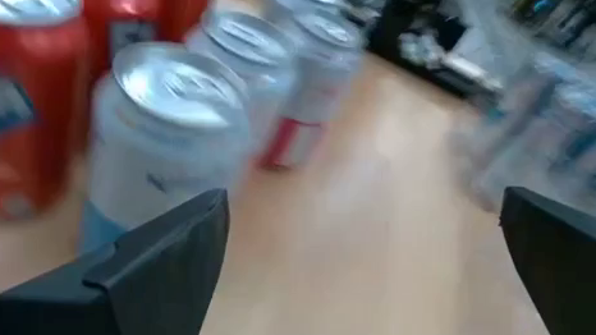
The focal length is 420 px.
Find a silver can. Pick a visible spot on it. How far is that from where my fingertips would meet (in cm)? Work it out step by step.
Where the fingertips would meet: pixel (367, 216), depth ≈ 10.9 cm
Silver can: pixel (164, 132), depth ≈ 17.0 cm
Forward = object depth - fingertip depth = 17.0 - 10.9 = 6.1 cm
Right of the fingertips ≈ -7.7 cm
Down from the fingertips ≈ -2.4 cm
Distance = sqrt(forward^2 + right^2 + down^2) = sqrt(6.1^2 + (-7.7)^2 + (-2.4)^2) = 10.1 cm
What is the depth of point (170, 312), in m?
0.078
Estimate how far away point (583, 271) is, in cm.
8.2
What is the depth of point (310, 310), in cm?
26.6
